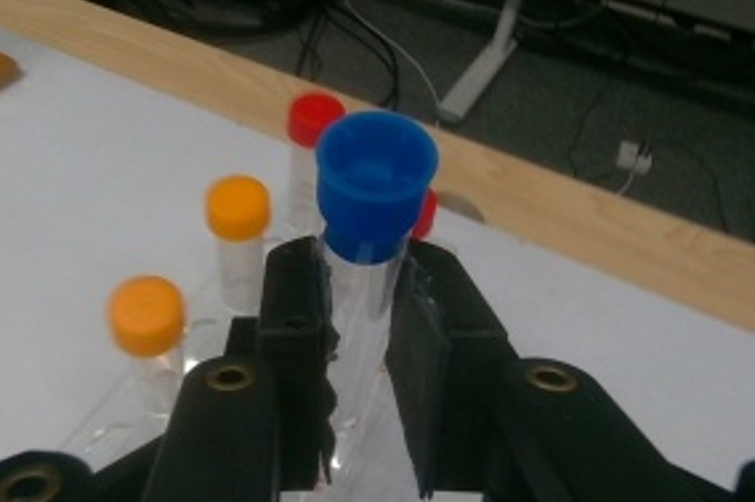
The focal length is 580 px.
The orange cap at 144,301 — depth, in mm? It's 157 mm away.
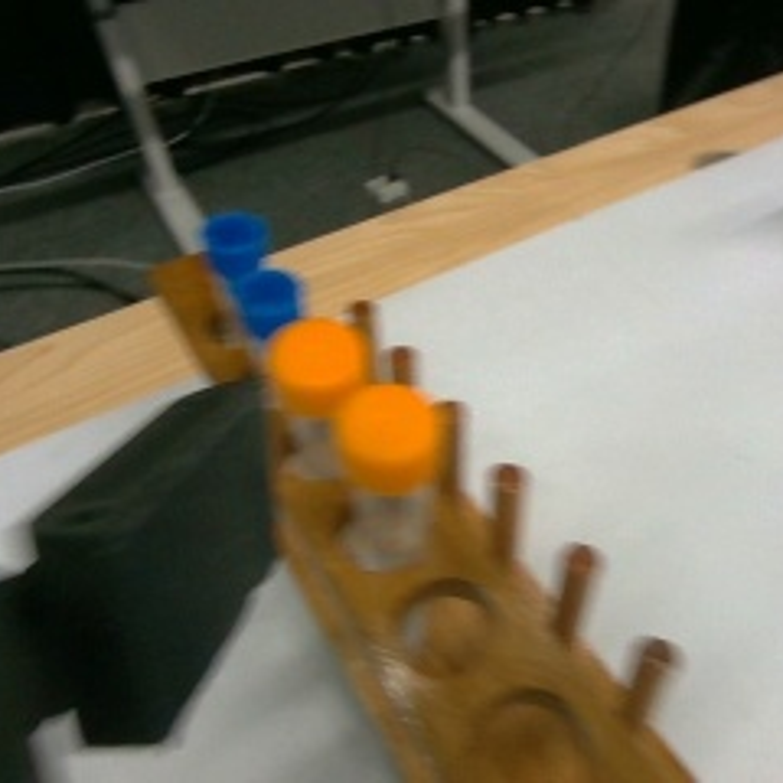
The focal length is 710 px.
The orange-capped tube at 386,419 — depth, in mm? It's 136 mm away.
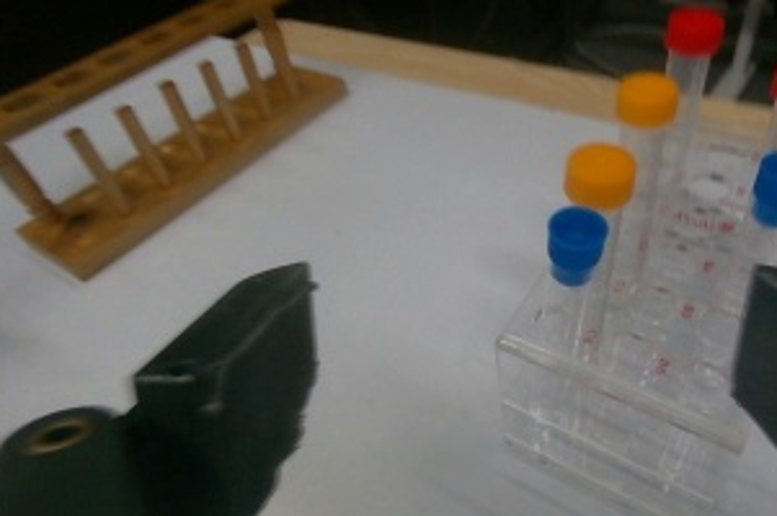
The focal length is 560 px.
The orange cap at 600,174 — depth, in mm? It's 164 mm away.
